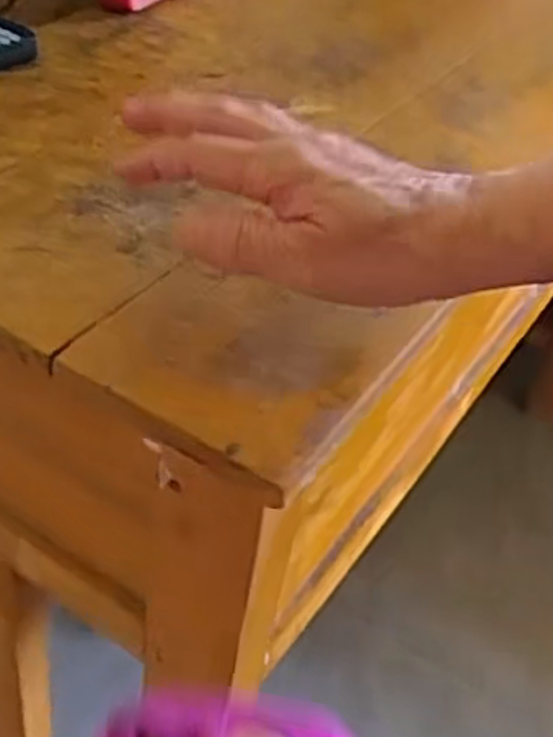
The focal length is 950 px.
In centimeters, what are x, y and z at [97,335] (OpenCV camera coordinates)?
(-7.4, -1.4, 38.4)

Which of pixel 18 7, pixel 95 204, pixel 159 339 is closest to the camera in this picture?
pixel 159 339

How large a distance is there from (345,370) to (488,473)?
1029 mm

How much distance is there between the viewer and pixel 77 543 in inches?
18.60

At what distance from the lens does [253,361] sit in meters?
0.39

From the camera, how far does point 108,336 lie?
0.38 m

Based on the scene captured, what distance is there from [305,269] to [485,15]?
444 mm

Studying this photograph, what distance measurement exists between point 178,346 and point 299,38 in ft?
1.12

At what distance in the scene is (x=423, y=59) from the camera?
62.7 cm

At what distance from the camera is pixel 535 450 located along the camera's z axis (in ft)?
4.66

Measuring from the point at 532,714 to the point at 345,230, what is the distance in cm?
89.3

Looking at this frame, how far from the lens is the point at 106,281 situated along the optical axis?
41.3 centimetres

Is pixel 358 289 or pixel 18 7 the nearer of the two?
pixel 358 289

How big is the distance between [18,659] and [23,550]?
13.8 centimetres

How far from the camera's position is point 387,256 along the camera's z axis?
333 mm

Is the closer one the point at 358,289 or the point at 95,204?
the point at 358,289

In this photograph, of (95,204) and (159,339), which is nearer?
(159,339)

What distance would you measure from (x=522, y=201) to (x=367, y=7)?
0.41 m

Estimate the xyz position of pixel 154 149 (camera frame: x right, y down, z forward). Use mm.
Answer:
(-48, -86, 366)

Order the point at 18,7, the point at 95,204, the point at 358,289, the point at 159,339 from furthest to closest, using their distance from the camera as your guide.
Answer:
the point at 18,7 > the point at 95,204 > the point at 159,339 > the point at 358,289

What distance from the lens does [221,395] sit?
1.208 ft

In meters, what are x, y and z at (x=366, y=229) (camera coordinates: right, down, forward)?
(0.030, -0.049, 0.332)

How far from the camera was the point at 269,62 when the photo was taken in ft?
1.99
